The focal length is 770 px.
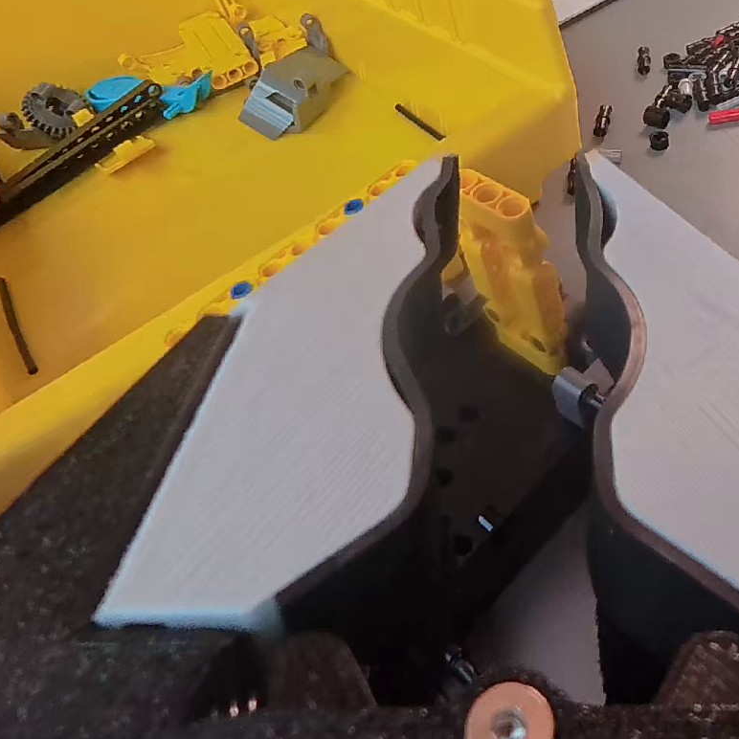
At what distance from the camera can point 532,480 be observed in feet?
0.594

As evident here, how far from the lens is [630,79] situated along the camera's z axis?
0.298m

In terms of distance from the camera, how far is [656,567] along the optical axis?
0.069m

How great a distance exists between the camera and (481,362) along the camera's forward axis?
0.674ft

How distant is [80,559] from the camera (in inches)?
3.05

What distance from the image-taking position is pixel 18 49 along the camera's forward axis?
1.342 feet

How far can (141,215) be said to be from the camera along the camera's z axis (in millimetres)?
344

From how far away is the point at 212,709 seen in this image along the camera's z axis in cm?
6.7
